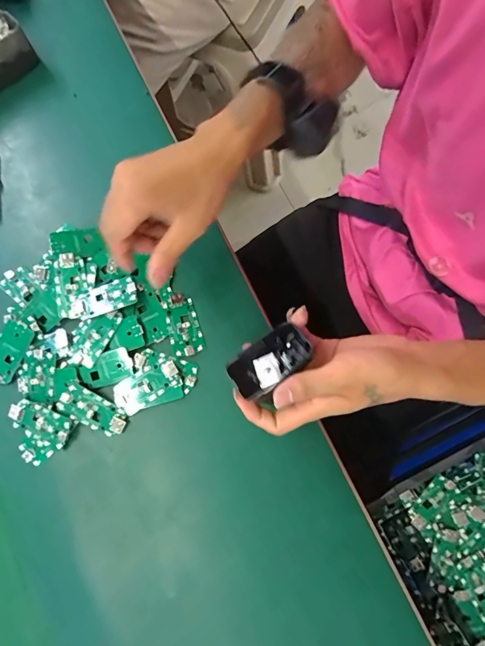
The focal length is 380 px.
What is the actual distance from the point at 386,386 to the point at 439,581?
0.29 m

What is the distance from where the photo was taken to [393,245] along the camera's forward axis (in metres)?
0.46

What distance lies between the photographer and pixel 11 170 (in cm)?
43.2

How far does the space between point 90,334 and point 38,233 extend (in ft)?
0.55

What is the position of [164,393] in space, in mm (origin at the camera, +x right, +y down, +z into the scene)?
(-75, 67, 361)

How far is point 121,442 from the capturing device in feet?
1.17

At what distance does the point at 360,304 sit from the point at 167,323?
0.892 ft

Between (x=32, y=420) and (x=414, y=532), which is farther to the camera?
(x=414, y=532)

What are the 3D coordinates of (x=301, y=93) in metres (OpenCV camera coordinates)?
(0.054, -0.209, 0.341)

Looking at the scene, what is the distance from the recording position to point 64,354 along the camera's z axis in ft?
1.19

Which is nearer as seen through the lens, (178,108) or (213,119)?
(213,119)

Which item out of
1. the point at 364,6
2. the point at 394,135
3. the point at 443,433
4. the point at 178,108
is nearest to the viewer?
the point at 364,6

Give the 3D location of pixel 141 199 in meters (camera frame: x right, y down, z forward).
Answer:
(-0.074, -0.091, 0.276)

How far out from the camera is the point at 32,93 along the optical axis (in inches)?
18.46

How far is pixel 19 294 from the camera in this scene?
393mm

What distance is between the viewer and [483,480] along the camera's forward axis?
42.5cm

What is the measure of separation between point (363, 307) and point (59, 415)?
1.260 feet

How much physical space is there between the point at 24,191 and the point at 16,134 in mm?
80

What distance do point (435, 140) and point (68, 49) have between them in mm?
472

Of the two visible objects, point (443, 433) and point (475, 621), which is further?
point (443, 433)

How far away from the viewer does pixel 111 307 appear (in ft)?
1.21

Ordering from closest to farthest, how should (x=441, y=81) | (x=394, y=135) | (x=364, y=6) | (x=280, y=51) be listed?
(x=441, y=81) → (x=364, y=6) → (x=280, y=51) → (x=394, y=135)

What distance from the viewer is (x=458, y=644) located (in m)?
0.40
